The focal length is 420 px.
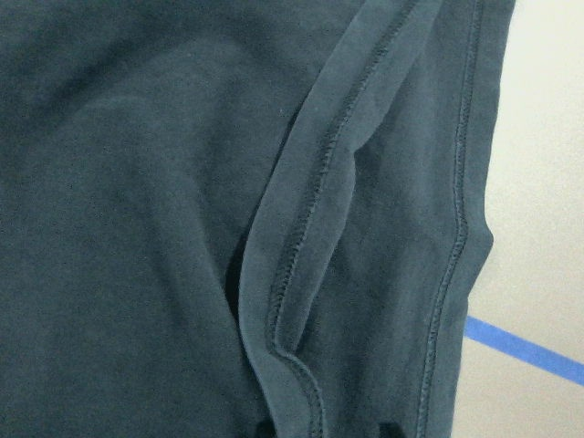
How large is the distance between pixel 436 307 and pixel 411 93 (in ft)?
0.340

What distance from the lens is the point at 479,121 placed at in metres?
0.217

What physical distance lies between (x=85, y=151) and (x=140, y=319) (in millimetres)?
71

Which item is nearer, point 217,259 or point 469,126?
point 217,259

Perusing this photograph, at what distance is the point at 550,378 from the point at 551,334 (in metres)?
0.020

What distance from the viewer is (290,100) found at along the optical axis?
7.73 inches

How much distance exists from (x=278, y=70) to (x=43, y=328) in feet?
0.479

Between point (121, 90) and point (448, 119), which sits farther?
point (448, 119)

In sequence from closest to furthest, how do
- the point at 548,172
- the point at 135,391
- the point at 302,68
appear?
the point at 135,391 → the point at 302,68 → the point at 548,172

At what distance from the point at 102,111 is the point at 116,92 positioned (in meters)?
0.011

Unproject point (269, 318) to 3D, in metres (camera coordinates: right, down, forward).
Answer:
(-0.010, 0.041, 0.171)

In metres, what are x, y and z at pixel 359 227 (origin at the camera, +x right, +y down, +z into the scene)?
(0.030, 0.005, 0.193)

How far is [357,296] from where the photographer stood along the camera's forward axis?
185 mm

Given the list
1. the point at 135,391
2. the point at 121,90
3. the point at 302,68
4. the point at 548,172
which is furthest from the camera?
the point at 548,172

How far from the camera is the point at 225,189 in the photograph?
0.182 m

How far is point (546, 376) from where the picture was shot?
200 mm

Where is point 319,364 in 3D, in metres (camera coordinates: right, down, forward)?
(0.011, 0.061, 0.176)

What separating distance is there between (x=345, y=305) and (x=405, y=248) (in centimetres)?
3.8

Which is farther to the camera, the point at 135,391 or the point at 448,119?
the point at 448,119

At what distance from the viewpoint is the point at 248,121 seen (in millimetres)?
190

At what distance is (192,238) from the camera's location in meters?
0.170

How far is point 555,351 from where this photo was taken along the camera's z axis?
203 mm

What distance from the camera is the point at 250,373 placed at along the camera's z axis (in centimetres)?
16.4
